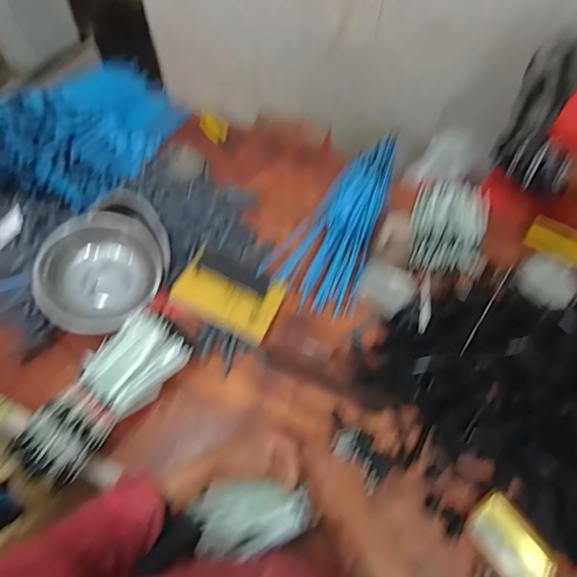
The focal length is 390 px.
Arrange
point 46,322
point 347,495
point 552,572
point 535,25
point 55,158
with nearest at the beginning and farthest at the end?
point 347,495 → point 552,572 → point 46,322 → point 55,158 → point 535,25

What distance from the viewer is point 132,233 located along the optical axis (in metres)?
0.866

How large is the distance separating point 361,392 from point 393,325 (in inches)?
6.67

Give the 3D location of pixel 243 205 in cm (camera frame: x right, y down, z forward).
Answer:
(-11.8, -21.7, 101.5)

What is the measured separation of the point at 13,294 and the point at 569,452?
1.183m

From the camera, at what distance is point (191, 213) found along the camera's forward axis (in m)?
0.969

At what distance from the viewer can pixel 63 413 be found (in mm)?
658

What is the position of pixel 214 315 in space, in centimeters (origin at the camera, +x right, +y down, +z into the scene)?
(-15.6, 5.7, 82.4)

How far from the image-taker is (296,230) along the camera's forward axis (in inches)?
35.46

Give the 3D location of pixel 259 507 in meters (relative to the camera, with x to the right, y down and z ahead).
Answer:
(-0.045, 0.336, 0.599)

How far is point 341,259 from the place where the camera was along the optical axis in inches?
34.88

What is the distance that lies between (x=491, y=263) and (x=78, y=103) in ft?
3.903

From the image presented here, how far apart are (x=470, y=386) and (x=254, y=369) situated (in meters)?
0.425

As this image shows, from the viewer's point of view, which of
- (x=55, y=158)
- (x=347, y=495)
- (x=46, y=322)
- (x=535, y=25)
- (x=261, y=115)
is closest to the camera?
(x=347, y=495)

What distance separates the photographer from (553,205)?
116.3cm

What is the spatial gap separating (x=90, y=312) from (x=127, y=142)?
55.6cm

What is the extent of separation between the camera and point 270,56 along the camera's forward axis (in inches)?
89.01

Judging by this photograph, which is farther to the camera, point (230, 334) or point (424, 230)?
point (424, 230)

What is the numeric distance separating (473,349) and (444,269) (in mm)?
231

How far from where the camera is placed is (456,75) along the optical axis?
168.5 centimetres

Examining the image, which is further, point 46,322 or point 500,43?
point 500,43

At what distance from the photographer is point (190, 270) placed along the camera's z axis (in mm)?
838
